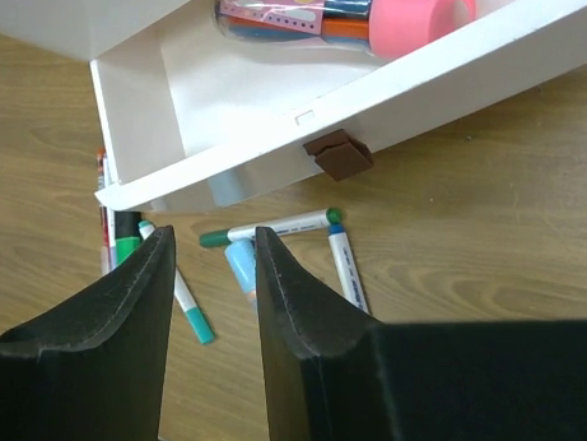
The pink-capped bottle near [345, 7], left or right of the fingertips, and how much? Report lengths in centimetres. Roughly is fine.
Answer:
6 right
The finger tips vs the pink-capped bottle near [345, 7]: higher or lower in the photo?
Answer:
Lower
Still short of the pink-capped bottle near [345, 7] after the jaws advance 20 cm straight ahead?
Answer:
No
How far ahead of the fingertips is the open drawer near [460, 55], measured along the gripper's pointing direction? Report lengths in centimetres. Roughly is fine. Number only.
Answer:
7
